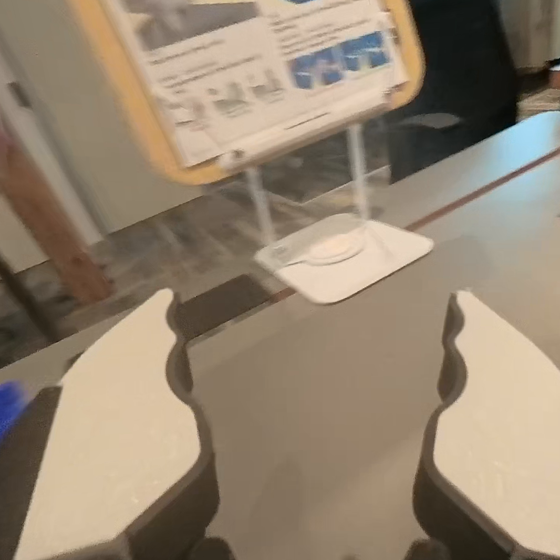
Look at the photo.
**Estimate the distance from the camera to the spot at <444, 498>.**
6.4 centimetres.

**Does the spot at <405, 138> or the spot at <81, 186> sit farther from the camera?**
The spot at <81, 186> lies farther out.

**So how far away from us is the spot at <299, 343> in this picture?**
I'd say 42.2 centimetres.

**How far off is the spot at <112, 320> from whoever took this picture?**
About 60.4 centimetres.

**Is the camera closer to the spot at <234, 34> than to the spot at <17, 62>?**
yes

